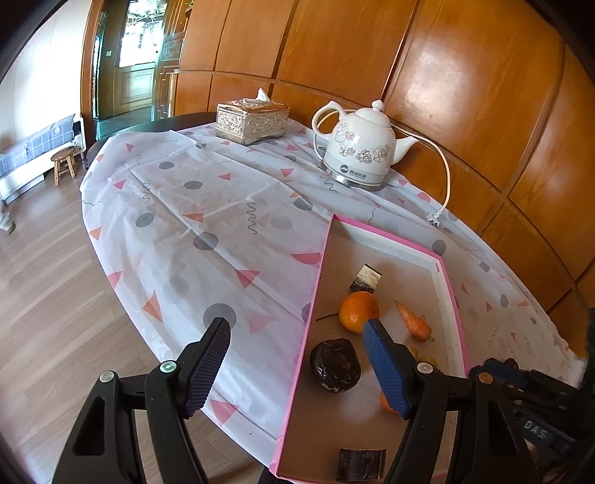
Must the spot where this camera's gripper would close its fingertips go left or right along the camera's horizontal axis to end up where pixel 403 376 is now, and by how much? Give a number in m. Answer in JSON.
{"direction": "right", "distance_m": 0.039}

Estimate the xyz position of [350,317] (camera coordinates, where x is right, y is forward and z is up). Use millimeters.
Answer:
(48, 190, -50)

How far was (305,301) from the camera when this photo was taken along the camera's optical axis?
22.6 centimetres

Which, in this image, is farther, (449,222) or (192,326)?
(449,222)

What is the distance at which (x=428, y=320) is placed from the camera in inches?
9.54

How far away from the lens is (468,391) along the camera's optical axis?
0.183ft

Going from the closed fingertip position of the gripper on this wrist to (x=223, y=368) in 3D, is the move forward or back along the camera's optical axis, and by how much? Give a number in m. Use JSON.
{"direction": "forward", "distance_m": 0.037}

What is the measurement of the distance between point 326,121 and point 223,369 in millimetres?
606

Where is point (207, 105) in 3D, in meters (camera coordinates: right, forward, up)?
(-0.393, 0.800, 0.686)

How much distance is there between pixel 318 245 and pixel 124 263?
0.24 m

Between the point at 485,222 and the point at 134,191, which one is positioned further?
the point at 485,222

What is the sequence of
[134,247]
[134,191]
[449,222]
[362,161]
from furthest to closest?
[449,222] → [362,161] → [134,191] → [134,247]

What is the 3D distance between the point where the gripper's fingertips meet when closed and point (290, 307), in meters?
0.09

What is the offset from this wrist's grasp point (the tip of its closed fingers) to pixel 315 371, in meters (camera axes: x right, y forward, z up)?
(0.015, 0.020, -0.046)

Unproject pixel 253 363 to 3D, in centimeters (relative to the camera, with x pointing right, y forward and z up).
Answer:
(-3.4, 17.1, -8.5)

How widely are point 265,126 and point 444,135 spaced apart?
435 millimetres

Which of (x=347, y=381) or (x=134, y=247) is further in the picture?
(x=134, y=247)

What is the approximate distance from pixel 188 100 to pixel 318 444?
1312 mm

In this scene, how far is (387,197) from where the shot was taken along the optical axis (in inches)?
17.85

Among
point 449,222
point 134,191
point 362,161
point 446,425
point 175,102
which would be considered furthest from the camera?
point 175,102

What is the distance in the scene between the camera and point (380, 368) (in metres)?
0.09

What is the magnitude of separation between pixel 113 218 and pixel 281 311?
0.27m

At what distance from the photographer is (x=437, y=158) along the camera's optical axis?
1.414 ft

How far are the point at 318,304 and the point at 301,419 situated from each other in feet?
0.37

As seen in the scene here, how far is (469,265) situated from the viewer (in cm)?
34.9

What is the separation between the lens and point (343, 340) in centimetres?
18.0

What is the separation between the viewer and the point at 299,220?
1.050 feet
